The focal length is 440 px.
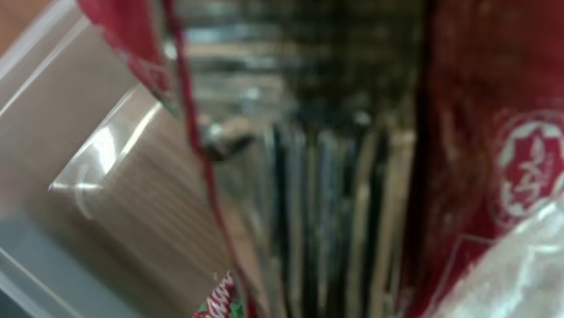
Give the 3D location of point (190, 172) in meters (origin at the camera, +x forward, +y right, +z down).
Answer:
(0.314, -0.063, 0.010)

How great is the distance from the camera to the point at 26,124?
24.9cm

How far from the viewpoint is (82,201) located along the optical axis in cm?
30.9

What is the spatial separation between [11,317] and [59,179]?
3.95 inches

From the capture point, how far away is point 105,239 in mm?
305

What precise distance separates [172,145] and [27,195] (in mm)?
95

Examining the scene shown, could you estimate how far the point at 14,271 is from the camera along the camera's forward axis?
22.5 centimetres

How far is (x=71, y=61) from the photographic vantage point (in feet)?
0.807

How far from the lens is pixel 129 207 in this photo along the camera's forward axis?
30.9cm

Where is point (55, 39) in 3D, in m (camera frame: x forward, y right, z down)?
(0.229, -0.111, -0.059)

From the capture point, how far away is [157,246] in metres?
0.306

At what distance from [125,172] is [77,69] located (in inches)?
3.29

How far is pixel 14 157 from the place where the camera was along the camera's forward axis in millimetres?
260

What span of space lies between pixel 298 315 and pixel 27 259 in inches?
9.24

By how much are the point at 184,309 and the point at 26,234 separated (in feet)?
0.351

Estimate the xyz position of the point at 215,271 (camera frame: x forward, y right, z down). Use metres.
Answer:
(0.302, -0.046, 0.078)

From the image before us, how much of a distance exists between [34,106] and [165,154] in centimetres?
9.0

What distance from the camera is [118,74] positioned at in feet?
0.958
